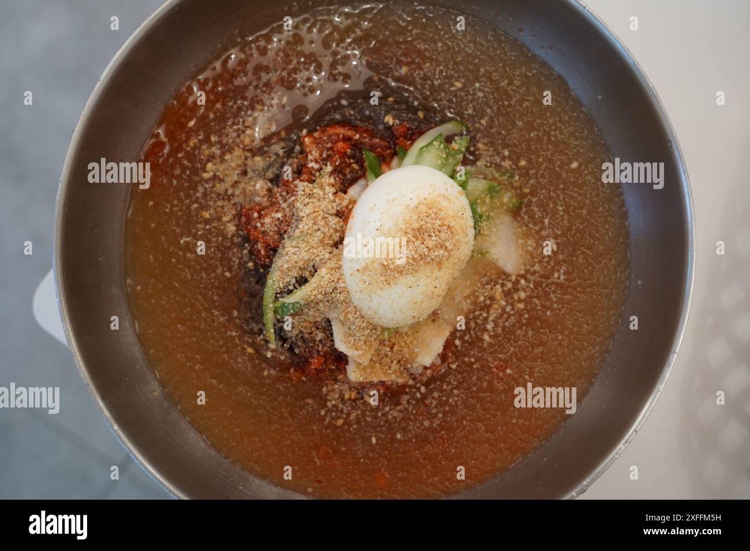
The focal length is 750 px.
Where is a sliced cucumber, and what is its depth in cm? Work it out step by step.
Location: (270, 297)
Edges: (269, 339), (279, 249)
Size in pixels = sqrt((279 - 269)^2 + (339 - 249)^2) = 91 px
Physical size ≈ 3.2 cm
Depth = focal length * physical size / size in pixels = 750 * 3.2 / 91 = 26.4 cm
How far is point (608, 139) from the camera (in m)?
0.279
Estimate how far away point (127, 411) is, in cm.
27.1
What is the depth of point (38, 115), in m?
0.293
